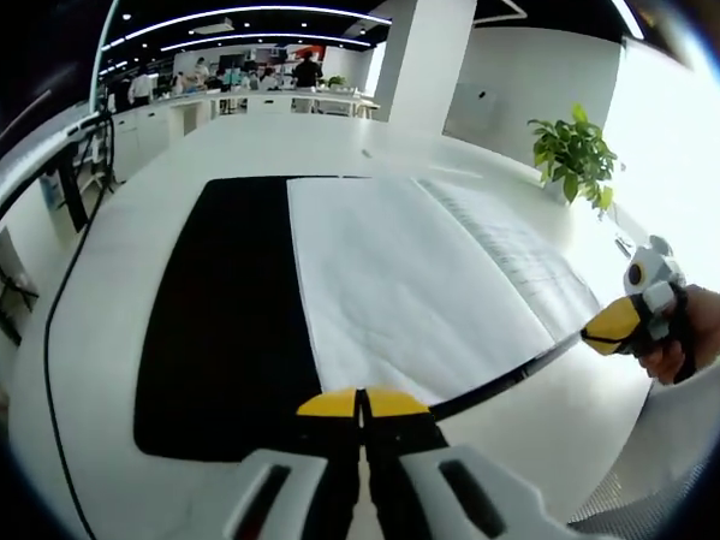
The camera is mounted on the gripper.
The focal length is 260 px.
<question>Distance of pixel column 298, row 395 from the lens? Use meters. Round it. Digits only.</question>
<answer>0.12</answer>
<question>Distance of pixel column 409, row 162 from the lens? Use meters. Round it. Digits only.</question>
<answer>0.48</answer>
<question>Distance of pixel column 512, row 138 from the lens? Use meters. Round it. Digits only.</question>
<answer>2.24</answer>
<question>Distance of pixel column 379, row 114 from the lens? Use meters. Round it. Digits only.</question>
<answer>2.60</answer>
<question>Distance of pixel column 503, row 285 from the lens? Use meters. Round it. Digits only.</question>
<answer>0.21</answer>
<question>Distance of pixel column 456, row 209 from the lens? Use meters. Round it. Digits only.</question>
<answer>0.30</answer>
